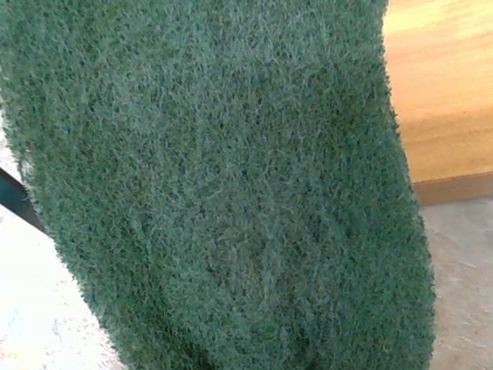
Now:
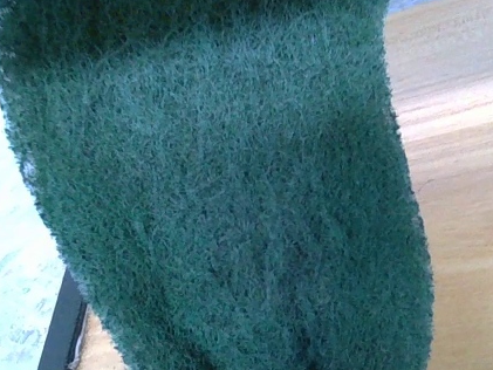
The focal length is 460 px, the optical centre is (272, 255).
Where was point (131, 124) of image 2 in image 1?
moved
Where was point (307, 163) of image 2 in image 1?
moved
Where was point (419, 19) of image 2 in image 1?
out of view
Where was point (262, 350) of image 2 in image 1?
moved
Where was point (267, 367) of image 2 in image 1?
moved
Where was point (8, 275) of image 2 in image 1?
hidden
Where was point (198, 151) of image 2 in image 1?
moved
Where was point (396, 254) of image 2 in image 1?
moved
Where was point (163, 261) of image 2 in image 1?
moved
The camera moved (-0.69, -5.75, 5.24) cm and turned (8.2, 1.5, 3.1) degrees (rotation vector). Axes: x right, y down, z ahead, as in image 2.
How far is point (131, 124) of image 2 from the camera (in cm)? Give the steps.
Match in image 1: it moved, so can't triangulate
Estimated depth ≈ 6.8 cm
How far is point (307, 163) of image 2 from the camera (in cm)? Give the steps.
Match in image 1: it moved, so can't triangulate
Estimated depth ≈ 7.0 cm
